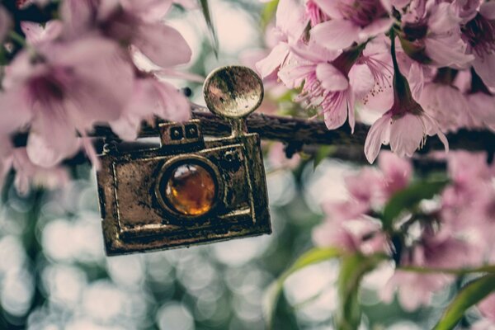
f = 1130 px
Operator: Check the length of the metal camera charm.
Robot: 4.8 centimetres
Operator: I'd like to know the width of the cherry blossom at pixel (402, 124).
Robot: 1.6 centimetres
Operator: What depth would a depth sensor at the camera report for the metal camera charm?
Robot: 24.6 centimetres
Operator: the camera lens at pixel (190, 189) how wide
Robot: 1.2 centimetres
Operator: Longest side of the cherry blossom at pixel (402, 124) — how long?
Robot: 2.7 centimetres
Operator: Depth reading at the cherry blossom at pixel (402, 124)?
Robot: 25.7 centimetres
